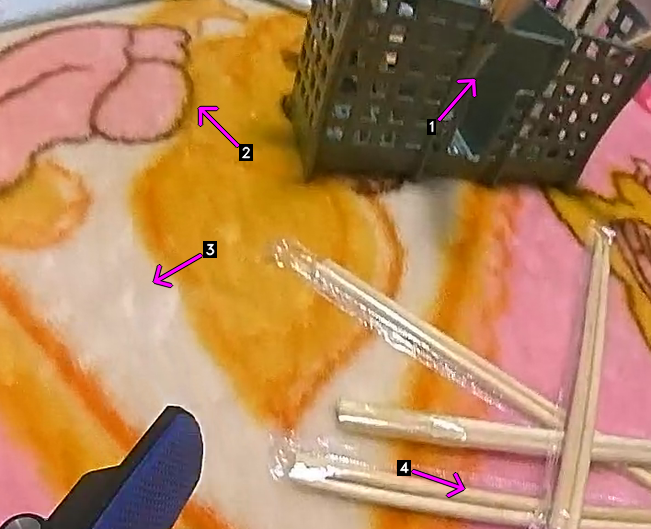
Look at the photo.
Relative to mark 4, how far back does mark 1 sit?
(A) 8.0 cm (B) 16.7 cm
(A)
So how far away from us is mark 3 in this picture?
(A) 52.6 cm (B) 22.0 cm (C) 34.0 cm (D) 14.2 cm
(B)
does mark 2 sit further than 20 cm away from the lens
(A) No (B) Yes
(B)
